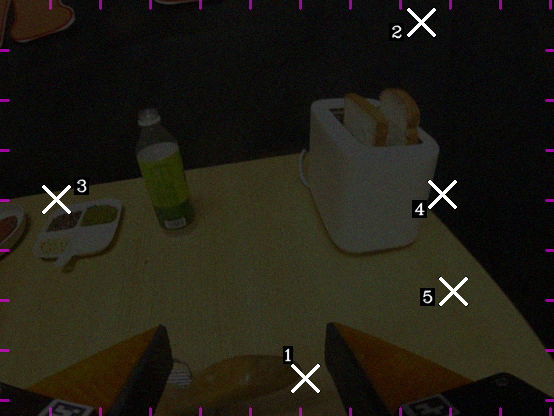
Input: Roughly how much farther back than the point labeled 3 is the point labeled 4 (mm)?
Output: 220 millimeters
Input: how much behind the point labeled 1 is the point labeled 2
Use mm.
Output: 297 millimeters
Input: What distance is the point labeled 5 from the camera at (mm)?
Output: 355 millimeters
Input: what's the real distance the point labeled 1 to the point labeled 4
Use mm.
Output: 728 millimeters
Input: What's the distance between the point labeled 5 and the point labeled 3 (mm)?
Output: 759 millimeters
